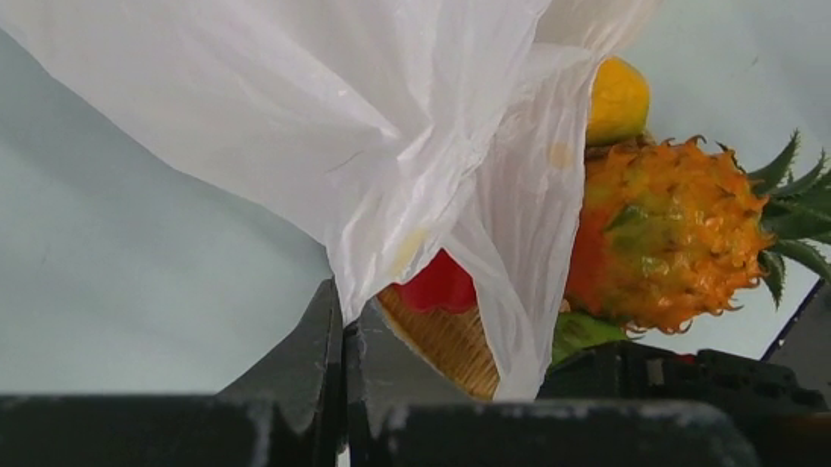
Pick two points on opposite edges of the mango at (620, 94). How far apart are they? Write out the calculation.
Actual size ≈ 4.1 cm
Endpoints: (614, 143), (625, 60)
Size in the image = √((625 − 614)² + (143 − 60)²) = 84 px
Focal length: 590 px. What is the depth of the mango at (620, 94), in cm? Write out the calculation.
Depth = focal length × actual size ÷ size in the image = 590 × 4.1 ÷ 84 = 28.8 cm
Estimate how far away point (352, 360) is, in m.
0.095
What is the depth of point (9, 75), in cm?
27.8
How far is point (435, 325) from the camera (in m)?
0.339
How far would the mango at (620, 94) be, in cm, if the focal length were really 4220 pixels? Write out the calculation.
Depth = focal length × actual size ÷ size in the image = 4220 × 4.1 ÷ 84 = 206.0 cm
